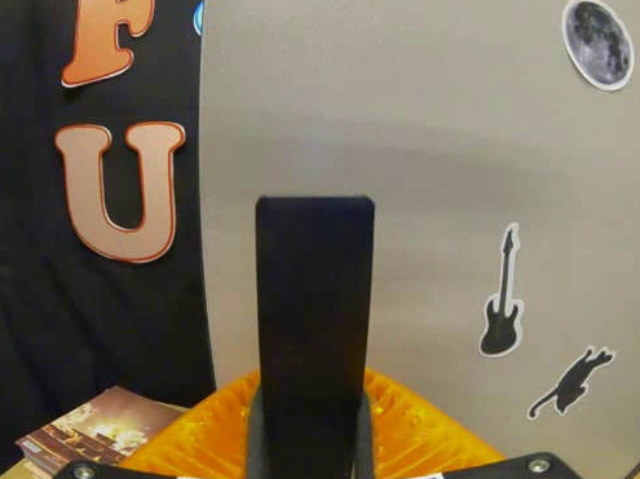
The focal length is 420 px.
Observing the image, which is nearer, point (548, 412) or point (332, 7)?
point (332, 7)

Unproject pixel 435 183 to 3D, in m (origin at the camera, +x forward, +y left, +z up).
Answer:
(0.159, -0.045, 0.024)

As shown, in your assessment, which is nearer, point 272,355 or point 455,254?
point 272,355

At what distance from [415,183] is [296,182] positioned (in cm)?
4.6

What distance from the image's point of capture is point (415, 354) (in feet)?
0.577

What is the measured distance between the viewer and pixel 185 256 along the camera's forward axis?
75.4cm

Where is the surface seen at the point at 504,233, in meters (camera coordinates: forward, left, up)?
(0.164, -0.076, 0.002)

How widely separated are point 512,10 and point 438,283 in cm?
13.7

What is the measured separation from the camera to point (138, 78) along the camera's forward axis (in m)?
0.687

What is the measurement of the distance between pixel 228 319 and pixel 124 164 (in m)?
0.676

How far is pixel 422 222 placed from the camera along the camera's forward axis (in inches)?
6.41

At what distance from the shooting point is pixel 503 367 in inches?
7.10

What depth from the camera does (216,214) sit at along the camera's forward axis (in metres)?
0.160

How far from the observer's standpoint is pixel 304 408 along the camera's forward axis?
0.127 meters

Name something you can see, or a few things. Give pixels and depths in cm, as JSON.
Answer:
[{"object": "electric guitar", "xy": [499, 310], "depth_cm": 17.3}, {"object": "moon", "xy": [597, 43], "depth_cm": 14.2}, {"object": "brown booklet", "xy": [96, 431], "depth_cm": 53.7}, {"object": "shoe cabinet door", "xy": [354, 75], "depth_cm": 14.8}, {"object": "cat", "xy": [573, 381], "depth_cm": 18.5}]

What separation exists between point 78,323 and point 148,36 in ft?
2.425

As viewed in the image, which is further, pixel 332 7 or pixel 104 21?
pixel 104 21

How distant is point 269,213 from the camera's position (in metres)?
0.115
